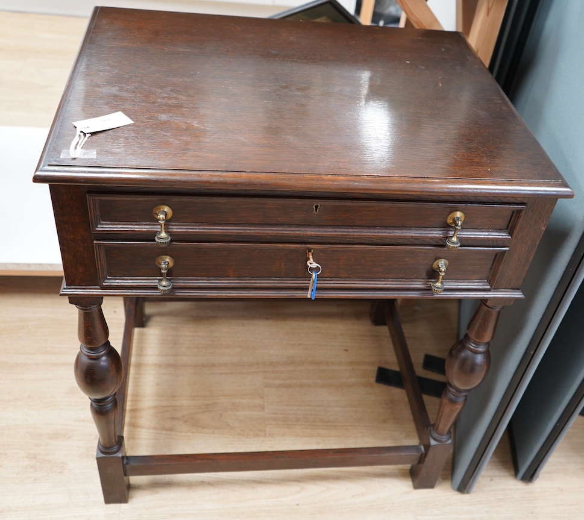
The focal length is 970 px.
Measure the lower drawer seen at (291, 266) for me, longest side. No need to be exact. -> Approximately 50 cm.
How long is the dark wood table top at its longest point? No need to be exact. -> Roughly 60 cm.
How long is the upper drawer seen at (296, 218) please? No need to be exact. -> My estimate is 52 cm.
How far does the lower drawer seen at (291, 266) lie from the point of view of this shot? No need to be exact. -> 124 cm, roughly.
